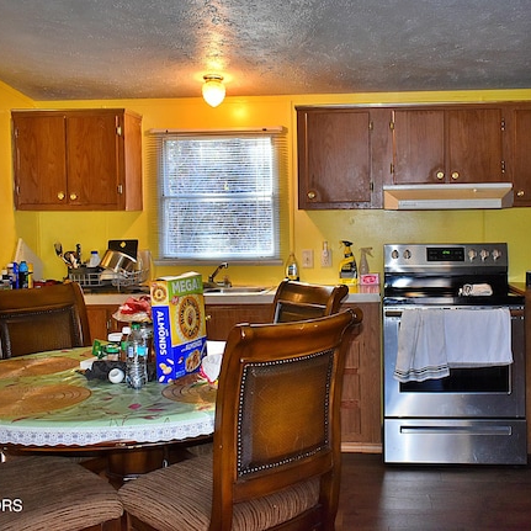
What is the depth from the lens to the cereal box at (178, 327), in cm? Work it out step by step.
Edge pixels: (174, 276), (182, 377)
Real size across the view ~ 32.6 cm
Apparent size = sqrt((182 - 174)**2 + (377 - 276)**2) = 101 px
Focal length ~ 630 px
Distance = focal length * real size / apparent size = 630 * 32.6 / 101 = 203.3 cm
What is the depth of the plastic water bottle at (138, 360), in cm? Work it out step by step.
Edge pixels: (136, 323), (137, 389)
Real size across the view ~ 20.9 cm
Apparent size = sqrt((137 - 136)**2 + (389 - 323)**2) = 66 px
Distance = focal length * real size / apparent size = 630 * 20.9 / 66 = 199.5 cm
